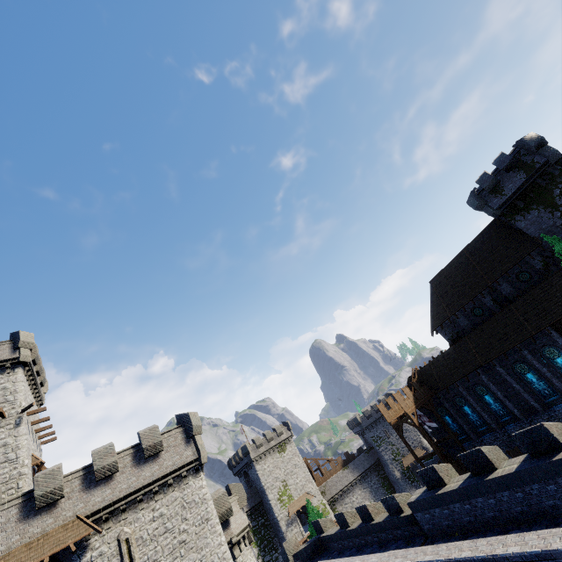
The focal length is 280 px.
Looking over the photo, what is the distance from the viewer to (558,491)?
1041 cm

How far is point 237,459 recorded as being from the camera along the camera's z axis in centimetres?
5581

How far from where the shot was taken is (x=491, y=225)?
110ft

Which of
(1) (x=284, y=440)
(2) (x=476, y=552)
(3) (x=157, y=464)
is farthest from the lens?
(1) (x=284, y=440)

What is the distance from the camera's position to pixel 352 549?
1970 centimetres

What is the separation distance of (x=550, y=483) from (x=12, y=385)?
122 feet

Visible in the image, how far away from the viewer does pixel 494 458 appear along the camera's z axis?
12766 millimetres

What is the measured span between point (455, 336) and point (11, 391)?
47.2m

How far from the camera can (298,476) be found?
53.9 m

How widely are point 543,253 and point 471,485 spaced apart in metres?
26.3

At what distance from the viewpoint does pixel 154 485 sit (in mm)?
19797

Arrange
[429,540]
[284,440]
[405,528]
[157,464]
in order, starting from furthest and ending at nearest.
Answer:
1. [284,440]
2. [157,464]
3. [405,528]
4. [429,540]

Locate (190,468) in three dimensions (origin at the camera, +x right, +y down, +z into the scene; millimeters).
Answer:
(-6878, 14188, 21266)

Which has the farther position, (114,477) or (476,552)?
(114,477)

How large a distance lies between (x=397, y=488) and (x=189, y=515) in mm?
54149

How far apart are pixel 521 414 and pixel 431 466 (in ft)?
70.7

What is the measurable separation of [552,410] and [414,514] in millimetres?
21600

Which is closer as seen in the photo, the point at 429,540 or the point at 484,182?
the point at 429,540

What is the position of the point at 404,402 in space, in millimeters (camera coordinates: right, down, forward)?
(13968, 13769, 31812)

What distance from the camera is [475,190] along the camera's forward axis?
31.5m

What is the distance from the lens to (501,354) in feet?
95.0

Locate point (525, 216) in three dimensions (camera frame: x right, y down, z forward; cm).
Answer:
(2512, -663, 2886)
